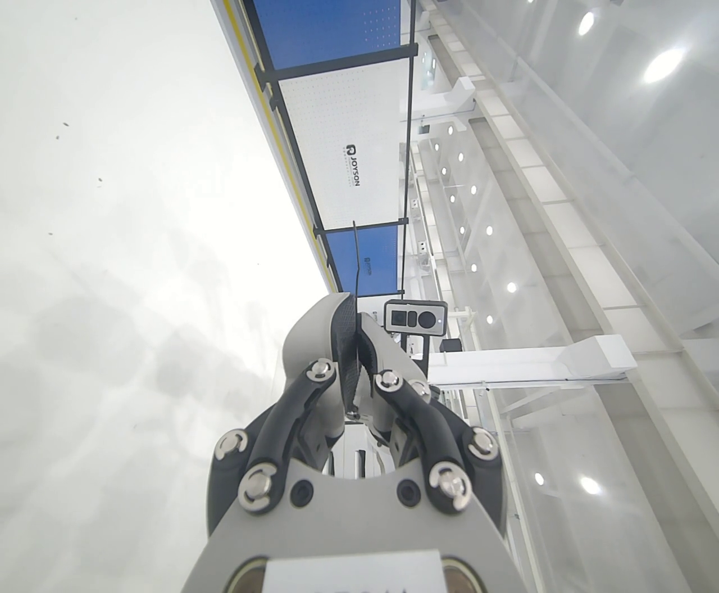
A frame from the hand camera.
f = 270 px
Prompt: does the camera sit more than 2.1 m from the spot at pixel 533,186
1) No
2) Yes
Response: 2

Prompt: Depth of the spot at pixel 314,56 from the viewer?
1) 1.6 m
2) 0.7 m
Response: 1

Prompt: Report the depth value at the spot at pixel 536,360.
1) 1.7 m
2) 3.5 m
Response: 2

Prompt: If you measured from the camera, would the spot at pixel 500,283 or the spot at pixel 388,177 be closer?
1) the spot at pixel 388,177
2) the spot at pixel 500,283
Response: 1

Prompt: What's the camera depth reading for the spot at pixel 599,556?
1) 1.4 m
2) 3.0 m
Response: 2

Prompt: Distance between the spot at pixel 536,360 and the spot at pixel 388,177 please
1) 1.5 m
2) 6.7 m
3) 3.2 m
4) 14.0 m
Response: 3

